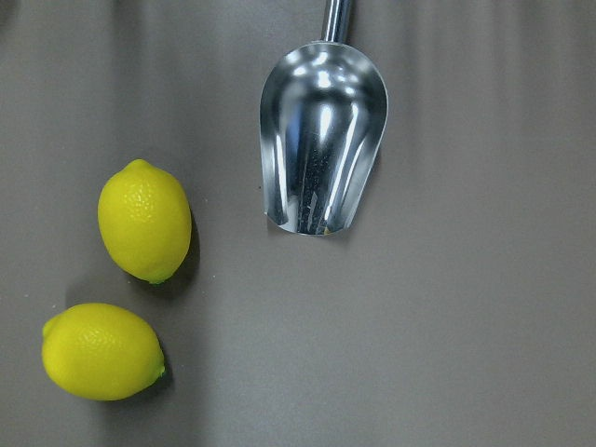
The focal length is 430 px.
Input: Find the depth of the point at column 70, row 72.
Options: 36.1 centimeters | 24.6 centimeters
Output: 36.1 centimeters
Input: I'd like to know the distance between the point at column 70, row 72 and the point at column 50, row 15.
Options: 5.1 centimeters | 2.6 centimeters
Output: 5.1 centimeters
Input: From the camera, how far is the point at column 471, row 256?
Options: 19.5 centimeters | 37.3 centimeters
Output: 37.3 centimeters
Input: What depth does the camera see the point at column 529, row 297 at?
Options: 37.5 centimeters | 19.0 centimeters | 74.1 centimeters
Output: 37.5 centimeters
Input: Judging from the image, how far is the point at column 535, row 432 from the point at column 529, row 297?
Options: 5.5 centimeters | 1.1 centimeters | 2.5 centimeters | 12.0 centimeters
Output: 12.0 centimeters
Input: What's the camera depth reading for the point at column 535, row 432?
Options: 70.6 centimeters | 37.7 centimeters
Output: 37.7 centimeters
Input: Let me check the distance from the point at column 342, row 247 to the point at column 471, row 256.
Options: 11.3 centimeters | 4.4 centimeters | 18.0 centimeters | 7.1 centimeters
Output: 11.3 centimeters
